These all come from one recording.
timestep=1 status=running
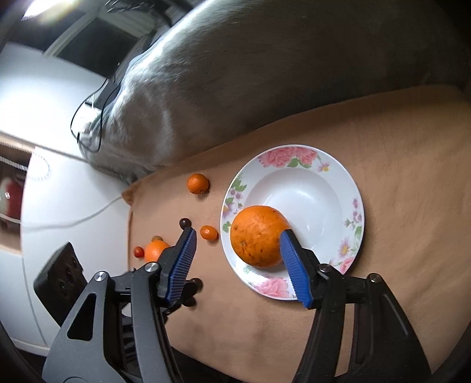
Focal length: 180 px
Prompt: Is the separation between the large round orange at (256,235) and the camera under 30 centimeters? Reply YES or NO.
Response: YES

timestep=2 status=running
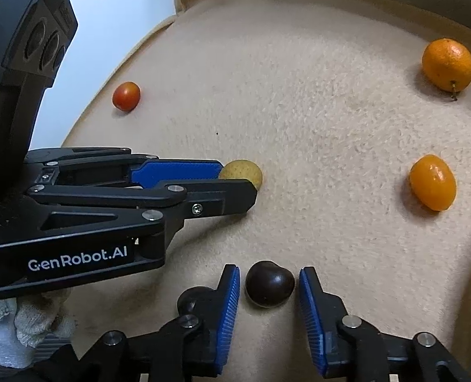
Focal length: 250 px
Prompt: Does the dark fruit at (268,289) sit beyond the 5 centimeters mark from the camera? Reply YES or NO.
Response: YES

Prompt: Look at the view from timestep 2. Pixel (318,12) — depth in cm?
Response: ~18.2 centimeters

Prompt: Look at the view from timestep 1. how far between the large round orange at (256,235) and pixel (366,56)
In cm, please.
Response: ~21.7 centimeters

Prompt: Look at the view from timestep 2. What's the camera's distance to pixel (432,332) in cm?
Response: ~8.0 centimeters

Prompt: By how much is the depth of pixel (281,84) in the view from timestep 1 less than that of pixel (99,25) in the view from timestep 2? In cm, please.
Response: 7.1 centimeters

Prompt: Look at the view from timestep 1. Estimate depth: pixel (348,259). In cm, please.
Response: ~13.8 centimeters

